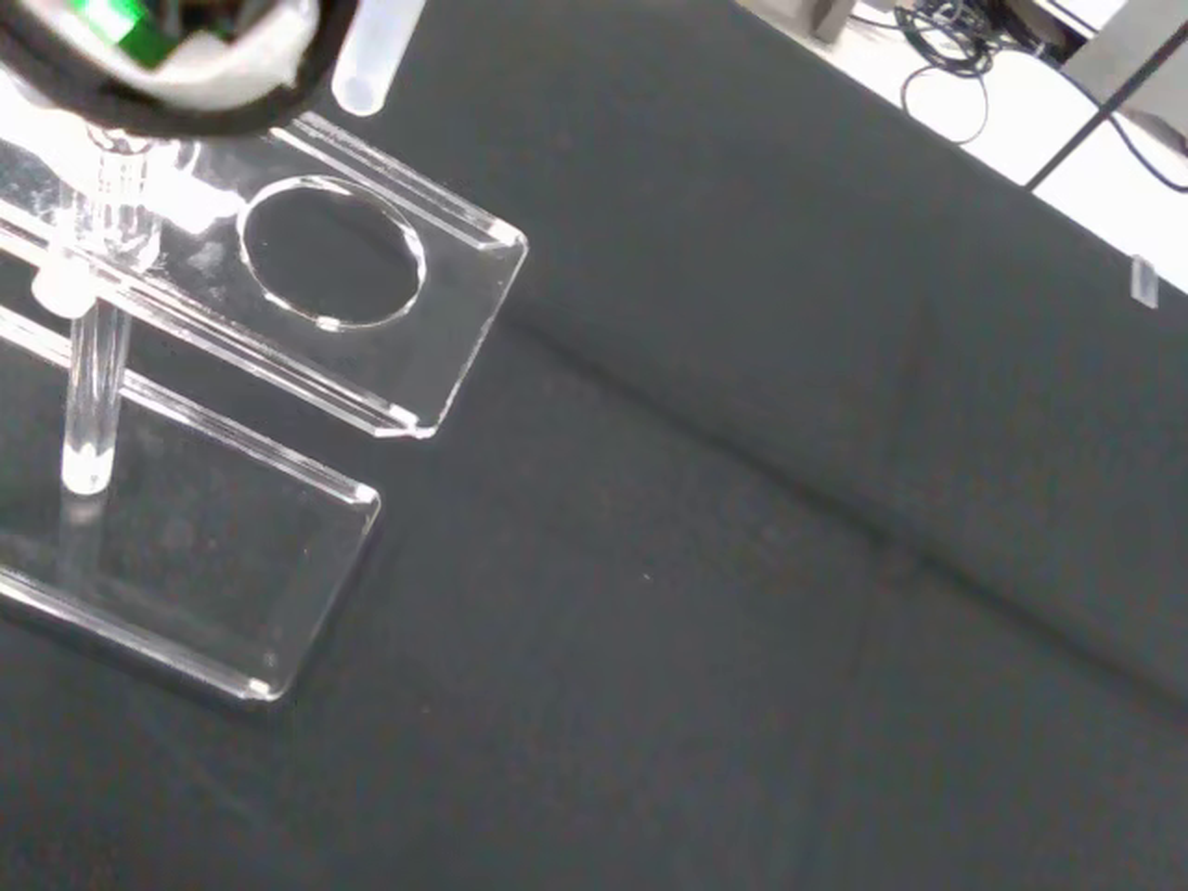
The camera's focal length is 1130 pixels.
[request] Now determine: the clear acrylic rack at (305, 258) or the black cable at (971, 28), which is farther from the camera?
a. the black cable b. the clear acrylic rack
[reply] a
